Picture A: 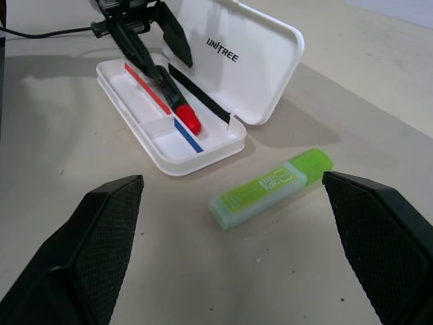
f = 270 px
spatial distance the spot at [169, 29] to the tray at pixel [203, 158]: 16.2 centimetres
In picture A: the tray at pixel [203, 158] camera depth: 22.3 centimetres
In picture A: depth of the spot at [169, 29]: 29.1 centimetres
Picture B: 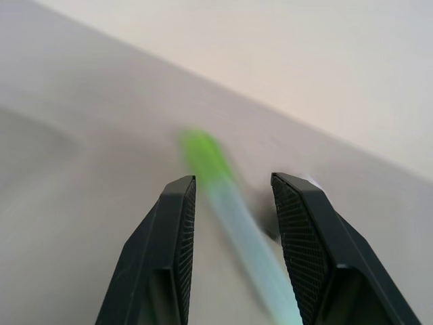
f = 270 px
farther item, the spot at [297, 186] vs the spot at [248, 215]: The spot at [248, 215]
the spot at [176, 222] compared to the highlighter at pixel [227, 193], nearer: The spot at [176, 222]
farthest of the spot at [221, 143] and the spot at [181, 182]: The spot at [221, 143]
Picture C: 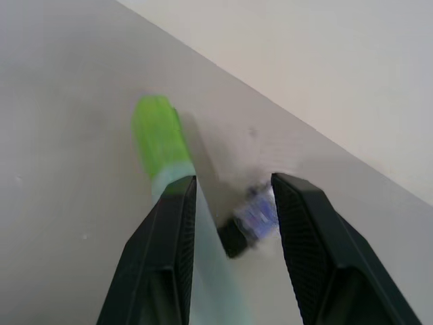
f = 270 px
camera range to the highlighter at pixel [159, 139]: 12.3 centimetres
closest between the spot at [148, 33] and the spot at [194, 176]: The spot at [194, 176]
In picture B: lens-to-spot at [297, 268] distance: 7.3 centimetres
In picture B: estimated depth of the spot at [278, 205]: 9.0 centimetres
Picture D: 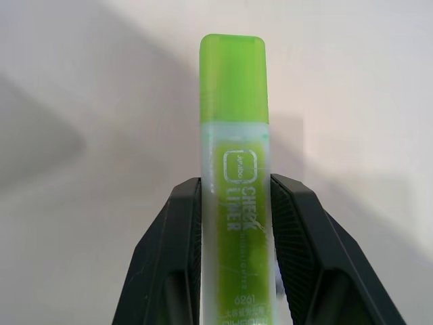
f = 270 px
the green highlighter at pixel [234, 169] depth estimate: 8.9 centimetres
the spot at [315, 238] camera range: 6.2 centimetres
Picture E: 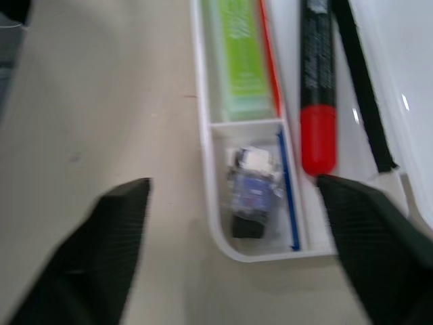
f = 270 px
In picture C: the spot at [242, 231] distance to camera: 11.7 centimetres
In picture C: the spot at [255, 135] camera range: 15.2 centimetres
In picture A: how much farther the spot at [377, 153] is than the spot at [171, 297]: 10.0 centimetres
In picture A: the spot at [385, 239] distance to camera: 6.7 centimetres
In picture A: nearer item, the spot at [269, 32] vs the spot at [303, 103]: The spot at [269, 32]
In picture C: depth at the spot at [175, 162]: 11.9 centimetres
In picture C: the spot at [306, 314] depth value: 6.8 centimetres
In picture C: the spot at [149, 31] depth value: 16.5 centimetres
